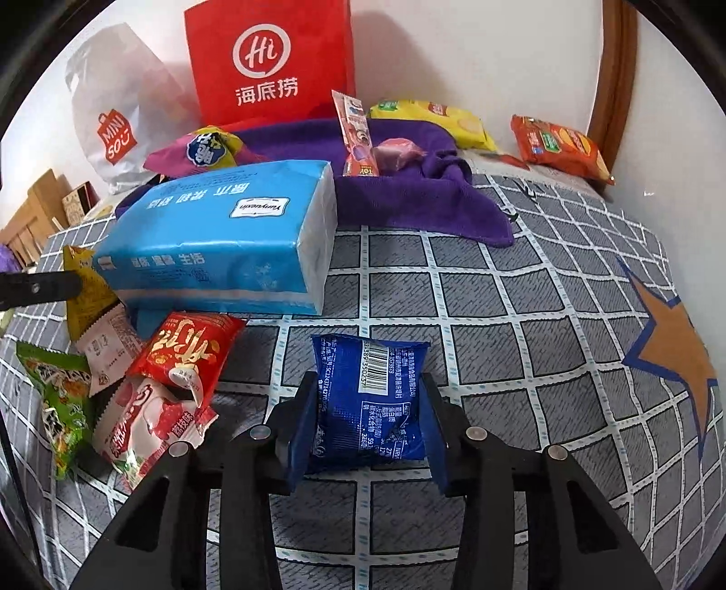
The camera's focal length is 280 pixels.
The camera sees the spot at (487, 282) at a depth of 16.3 centimeters.
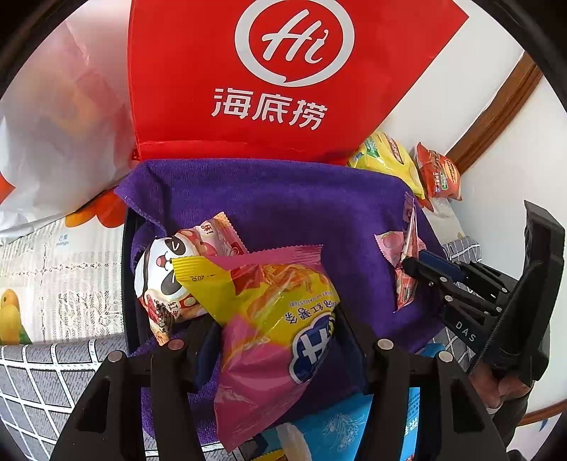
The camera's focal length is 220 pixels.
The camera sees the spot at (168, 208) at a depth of 17.2 centimeters.
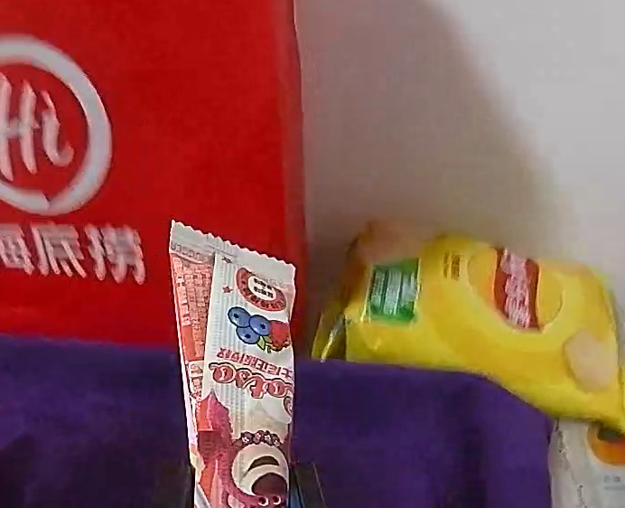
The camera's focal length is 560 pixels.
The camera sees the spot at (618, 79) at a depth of 30.0 centimeters.
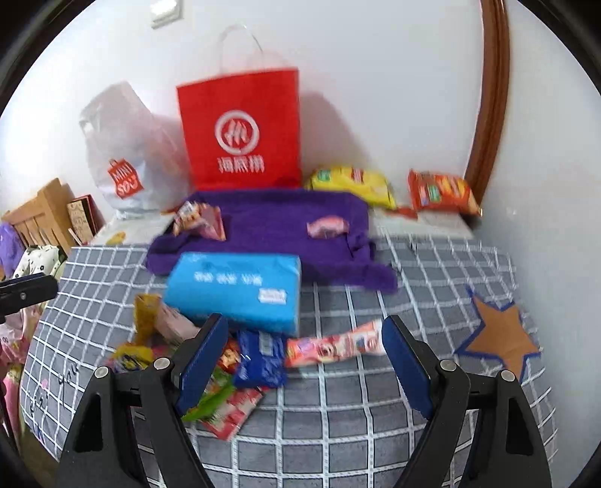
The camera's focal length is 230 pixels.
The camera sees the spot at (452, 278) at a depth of 31.1 centimeters.
